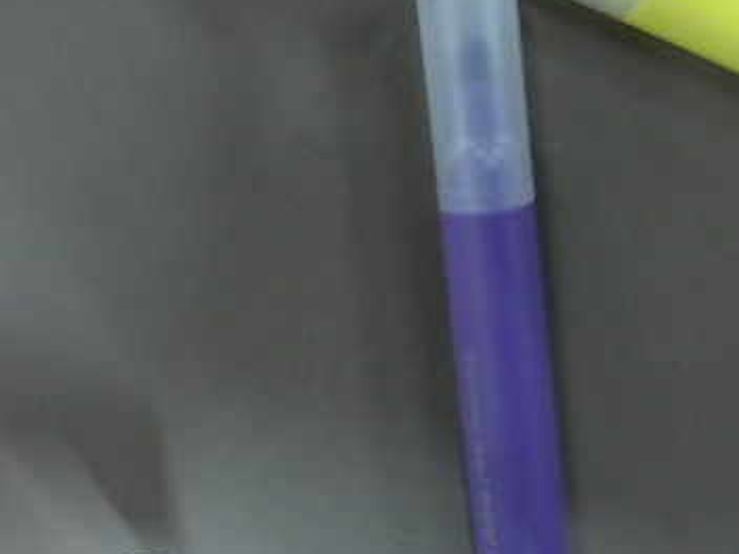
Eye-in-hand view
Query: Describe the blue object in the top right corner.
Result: The object in the top right corner is bright yellow, not blue, with a paler part at one end.
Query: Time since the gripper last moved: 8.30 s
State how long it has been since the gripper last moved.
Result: It has been 8.30 s since the gripper last moved.
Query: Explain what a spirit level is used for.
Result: A spirit level is used to check whether a surface is perfectly horizontal or vertical.
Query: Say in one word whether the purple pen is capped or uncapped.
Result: Capped
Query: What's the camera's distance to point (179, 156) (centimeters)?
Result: 15.9 cm.
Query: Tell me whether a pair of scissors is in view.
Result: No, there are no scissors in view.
